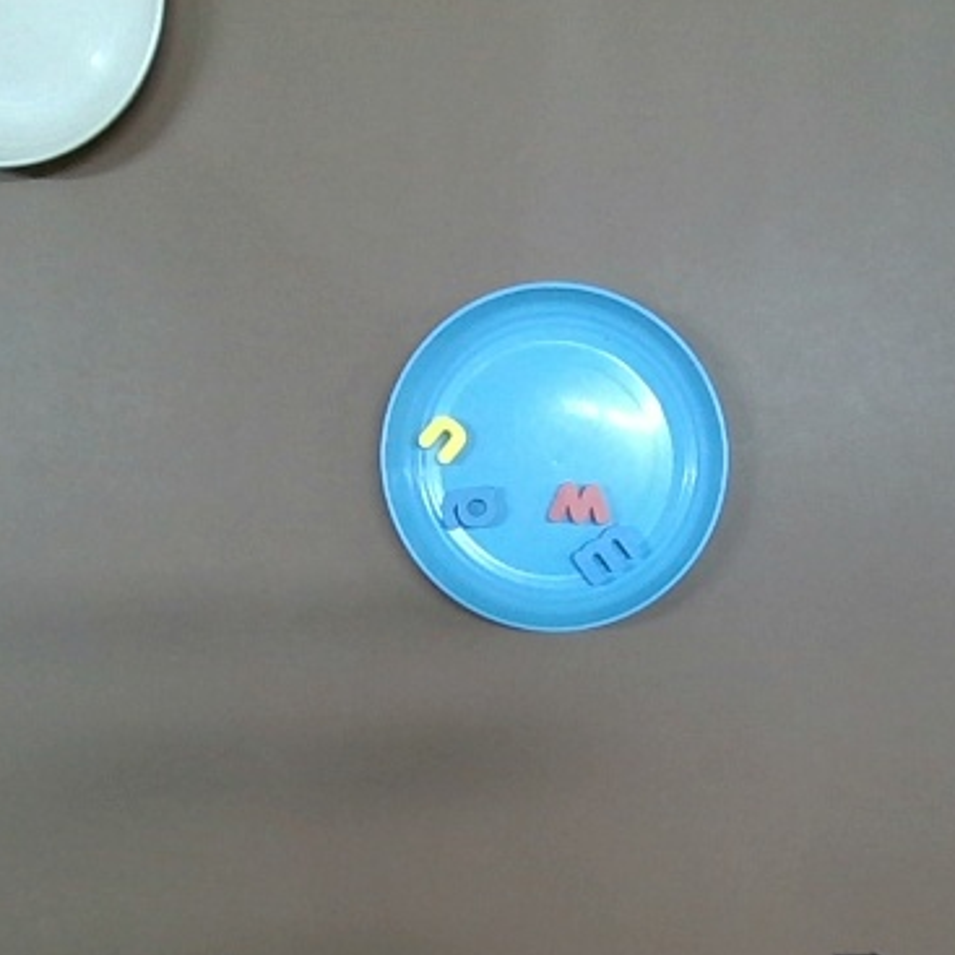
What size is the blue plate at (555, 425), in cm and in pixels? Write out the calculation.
True size ≈ 19.7 cm
Edges: (554, 284), (554, 631)
Size in the image = 631 − 284 = 347 px
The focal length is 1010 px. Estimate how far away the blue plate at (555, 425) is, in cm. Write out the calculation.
Depth = focal length × true size ÷ size in the image = 1010 × 19.7 ÷ 347 = 57.3 cm
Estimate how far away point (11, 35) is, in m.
0.568
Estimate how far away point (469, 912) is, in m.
0.639
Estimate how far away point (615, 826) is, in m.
0.630
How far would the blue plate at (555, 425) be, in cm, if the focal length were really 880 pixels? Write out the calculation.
Depth = focal length × true size ÷ size in the image = 880 × 19.7 ÷ 347 = 50.0 cm
